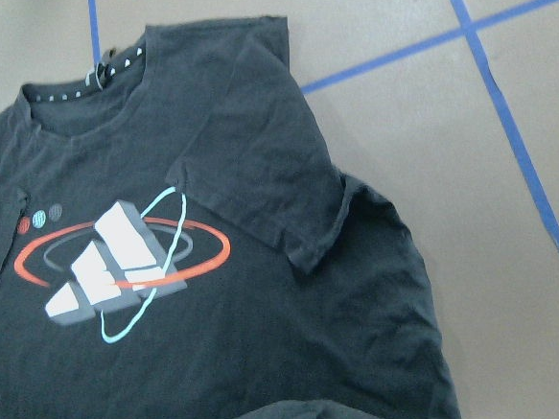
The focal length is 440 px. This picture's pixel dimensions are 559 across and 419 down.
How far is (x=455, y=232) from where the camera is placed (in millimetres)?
370

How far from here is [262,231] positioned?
16.49 inches

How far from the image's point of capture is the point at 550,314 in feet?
1.094

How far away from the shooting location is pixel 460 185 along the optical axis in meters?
0.379

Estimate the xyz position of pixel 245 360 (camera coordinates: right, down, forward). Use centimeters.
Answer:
(-3.0, 13.3, 38.7)

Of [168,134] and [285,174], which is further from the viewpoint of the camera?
[168,134]

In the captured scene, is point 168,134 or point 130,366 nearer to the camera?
point 130,366

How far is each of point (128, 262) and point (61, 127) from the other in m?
0.199

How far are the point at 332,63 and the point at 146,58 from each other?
0.218 meters

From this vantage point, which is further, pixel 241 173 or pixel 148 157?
pixel 148 157

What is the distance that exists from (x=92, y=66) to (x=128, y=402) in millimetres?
390

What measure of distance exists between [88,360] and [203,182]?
208 millimetres

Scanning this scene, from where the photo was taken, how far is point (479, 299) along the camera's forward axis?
0.350 m

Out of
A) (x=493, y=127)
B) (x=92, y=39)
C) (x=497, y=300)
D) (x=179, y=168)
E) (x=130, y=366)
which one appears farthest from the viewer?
(x=92, y=39)

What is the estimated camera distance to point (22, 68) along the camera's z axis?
580 millimetres

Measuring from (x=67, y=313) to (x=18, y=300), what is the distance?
0.220 feet

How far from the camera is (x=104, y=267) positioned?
451 millimetres

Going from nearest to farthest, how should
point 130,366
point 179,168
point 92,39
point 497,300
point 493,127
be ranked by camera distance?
point 497,300, point 493,127, point 130,366, point 179,168, point 92,39

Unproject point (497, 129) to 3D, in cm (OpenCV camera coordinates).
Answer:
(18.6, -6.8, 38.3)

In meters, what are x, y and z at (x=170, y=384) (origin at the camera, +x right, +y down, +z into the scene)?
(-0.098, 0.157, 0.395)

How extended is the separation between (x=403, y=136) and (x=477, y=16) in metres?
0.134

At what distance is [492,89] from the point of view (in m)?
0.393

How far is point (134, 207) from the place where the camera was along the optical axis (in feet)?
1.501
